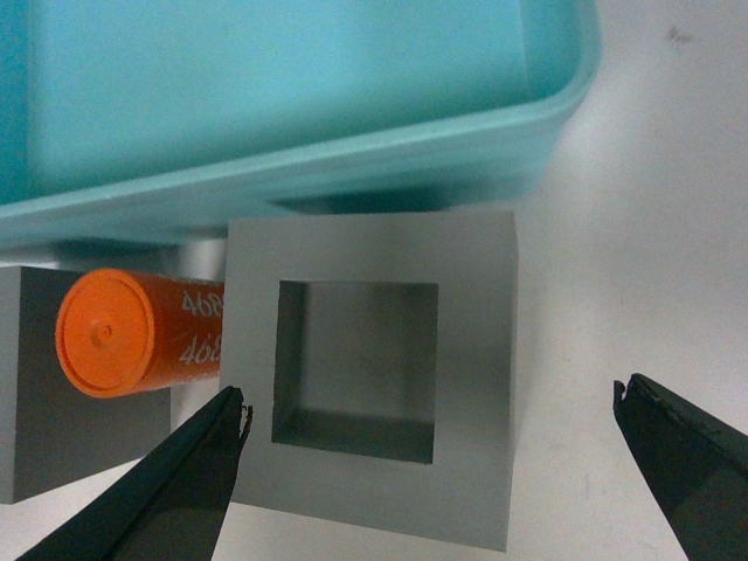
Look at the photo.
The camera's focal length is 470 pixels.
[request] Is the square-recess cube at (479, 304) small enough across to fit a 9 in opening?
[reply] yes
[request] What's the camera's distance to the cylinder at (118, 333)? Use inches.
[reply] 6.5 in
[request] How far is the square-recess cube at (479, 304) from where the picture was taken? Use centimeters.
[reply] 12.8 cm
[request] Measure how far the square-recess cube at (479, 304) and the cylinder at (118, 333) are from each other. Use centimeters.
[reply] 12.6 cm
